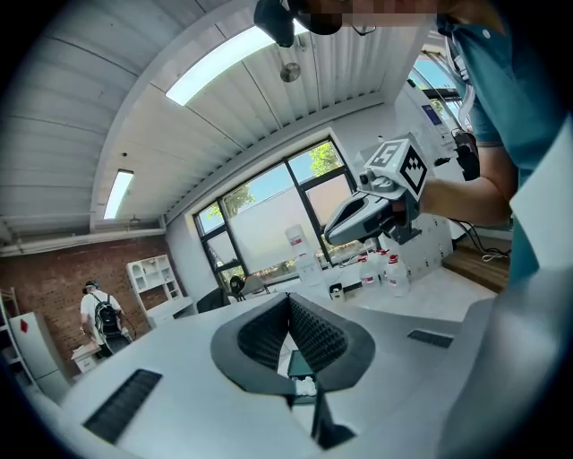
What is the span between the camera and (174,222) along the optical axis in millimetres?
3105

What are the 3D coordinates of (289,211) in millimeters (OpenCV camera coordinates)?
(111, -320, 2666)

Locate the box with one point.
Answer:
[301, 365]

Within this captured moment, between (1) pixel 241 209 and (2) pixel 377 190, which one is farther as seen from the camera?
(1) pixel 241 209

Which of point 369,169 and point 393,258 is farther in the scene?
point 393,258

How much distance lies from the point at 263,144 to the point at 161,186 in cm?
213.8

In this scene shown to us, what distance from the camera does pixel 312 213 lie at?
250.9cm

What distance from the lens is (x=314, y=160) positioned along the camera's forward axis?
8.087 ft

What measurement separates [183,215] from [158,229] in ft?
2.815

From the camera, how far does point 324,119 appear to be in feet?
6.375

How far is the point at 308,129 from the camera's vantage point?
208.5 centimetres

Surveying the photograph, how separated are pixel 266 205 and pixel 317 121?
1.876 metres

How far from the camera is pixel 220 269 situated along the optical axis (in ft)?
10.432

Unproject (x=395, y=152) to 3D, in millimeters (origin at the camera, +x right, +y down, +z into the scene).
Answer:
(170, -113, 156)

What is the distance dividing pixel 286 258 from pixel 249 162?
2062 millimetres

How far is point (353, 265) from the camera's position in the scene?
2111mm

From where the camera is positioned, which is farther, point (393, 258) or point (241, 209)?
point (241, 209)

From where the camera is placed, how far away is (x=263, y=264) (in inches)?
114.34
